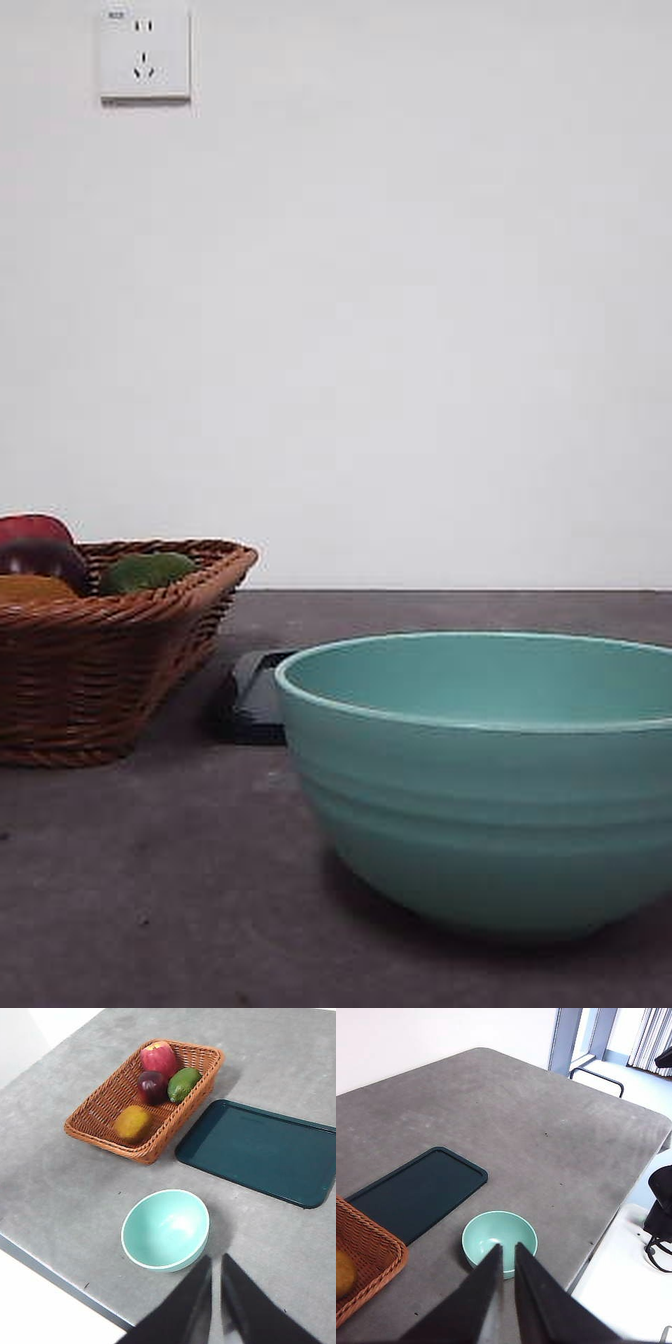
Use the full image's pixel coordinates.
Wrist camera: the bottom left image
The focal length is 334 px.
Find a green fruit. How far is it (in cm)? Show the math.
Location: (182, 1083)
Opposite edges: (169, 1097), (196, 1069)
Size in the image = √((196 - 169)² + (1097 - 1069)²) = 39 px
Real size ≈ 7.4 cm
Distance from the camera = focal length × real size / size in the image = 334 × 7.4 / 39 = 63.4 cm
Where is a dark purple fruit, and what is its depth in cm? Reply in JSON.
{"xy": [152, 1085], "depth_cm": 62.0}
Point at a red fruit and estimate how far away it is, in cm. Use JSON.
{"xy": [161, 1057], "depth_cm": 64.5}
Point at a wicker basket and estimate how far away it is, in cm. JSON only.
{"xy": [97, 1127], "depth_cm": 63.8}
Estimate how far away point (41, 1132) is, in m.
0.68
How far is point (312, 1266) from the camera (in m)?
0.44
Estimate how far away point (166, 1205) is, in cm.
49.7
